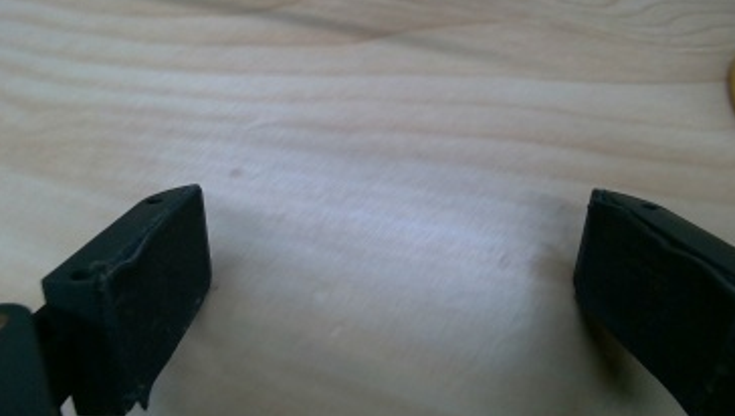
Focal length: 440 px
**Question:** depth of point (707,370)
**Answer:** approximately 6.4 cm

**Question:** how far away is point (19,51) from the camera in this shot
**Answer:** approximately 12.5 cm

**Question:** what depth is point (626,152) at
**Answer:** approximately 11.7 cm

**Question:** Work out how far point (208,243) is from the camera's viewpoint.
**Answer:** approximately 10.2 cm

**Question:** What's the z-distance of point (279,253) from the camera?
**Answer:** approximately 10.2 cm

